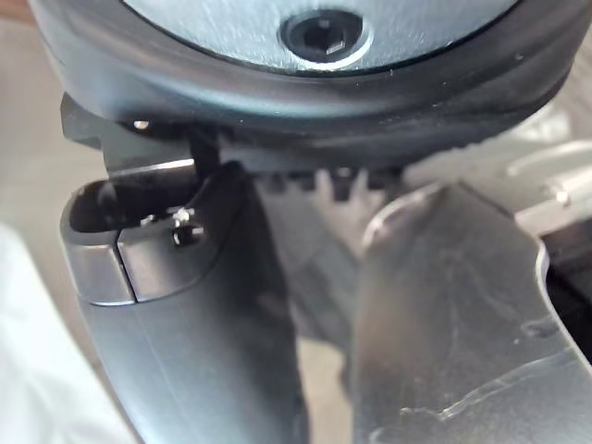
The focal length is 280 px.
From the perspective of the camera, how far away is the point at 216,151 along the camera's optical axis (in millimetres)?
65

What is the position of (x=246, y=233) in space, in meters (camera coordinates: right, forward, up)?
(-0.013, 0.065, -0.002)

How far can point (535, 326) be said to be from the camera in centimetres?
10.4

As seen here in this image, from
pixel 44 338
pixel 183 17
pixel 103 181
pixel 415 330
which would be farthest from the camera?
pixel 44 338

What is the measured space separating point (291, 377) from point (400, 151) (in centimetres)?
6.7

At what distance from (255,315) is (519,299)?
0.11m

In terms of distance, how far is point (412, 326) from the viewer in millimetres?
97

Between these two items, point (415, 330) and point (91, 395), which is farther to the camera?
point (91, 395)

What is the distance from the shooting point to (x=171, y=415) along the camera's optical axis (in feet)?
0.20

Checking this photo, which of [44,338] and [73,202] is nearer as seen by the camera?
[73,202]

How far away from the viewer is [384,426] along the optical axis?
0.11 meters

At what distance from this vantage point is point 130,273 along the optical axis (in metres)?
0.05

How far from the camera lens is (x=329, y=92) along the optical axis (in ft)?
0.16

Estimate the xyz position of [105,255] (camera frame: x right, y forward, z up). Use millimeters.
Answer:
(-36, 51, -5)

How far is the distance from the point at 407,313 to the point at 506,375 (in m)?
0.04

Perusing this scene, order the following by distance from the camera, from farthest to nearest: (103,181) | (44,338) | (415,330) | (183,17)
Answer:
1. (44,338)
2. (415,330)
3. (103,181)
4. (183,17)

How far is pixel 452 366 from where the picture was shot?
0.365 ft

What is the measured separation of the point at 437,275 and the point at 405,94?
0.08m

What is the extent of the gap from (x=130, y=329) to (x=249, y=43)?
0.188ft

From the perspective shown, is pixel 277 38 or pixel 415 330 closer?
pixel 277 38

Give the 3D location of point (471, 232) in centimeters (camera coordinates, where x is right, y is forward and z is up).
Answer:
(6.8, 11.3, -0.3)

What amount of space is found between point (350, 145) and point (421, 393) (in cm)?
10.3

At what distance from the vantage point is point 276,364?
2.81 inches
